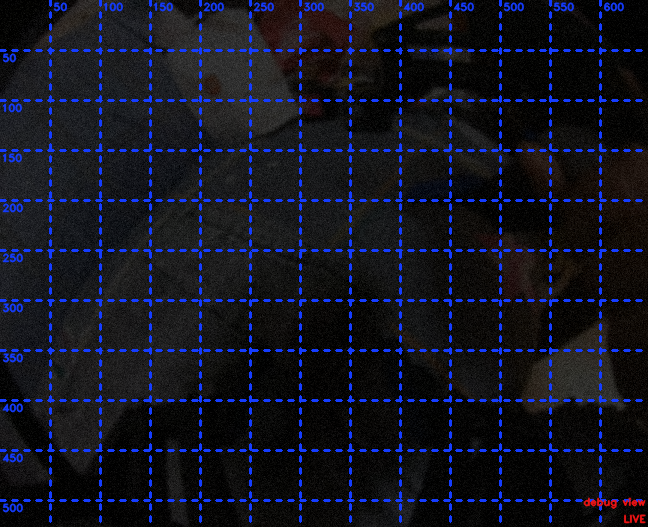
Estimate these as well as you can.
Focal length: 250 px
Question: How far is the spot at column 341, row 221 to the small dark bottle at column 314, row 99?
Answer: 25.1 cm

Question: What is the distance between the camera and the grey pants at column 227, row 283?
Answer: 15.7 cm

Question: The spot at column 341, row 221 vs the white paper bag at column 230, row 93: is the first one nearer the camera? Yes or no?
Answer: Yes

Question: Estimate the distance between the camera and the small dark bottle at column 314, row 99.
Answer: 30.6 cm

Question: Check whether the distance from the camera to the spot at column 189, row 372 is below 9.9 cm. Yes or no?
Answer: No

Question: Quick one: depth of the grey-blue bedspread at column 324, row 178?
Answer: 23.4 cm

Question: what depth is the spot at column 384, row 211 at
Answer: 20.1 cm

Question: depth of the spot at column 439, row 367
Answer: 13.2 cm

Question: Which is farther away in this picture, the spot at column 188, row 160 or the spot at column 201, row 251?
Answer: The spot at column 188, row 160

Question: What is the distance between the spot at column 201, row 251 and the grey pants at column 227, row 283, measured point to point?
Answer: 4.2 cm

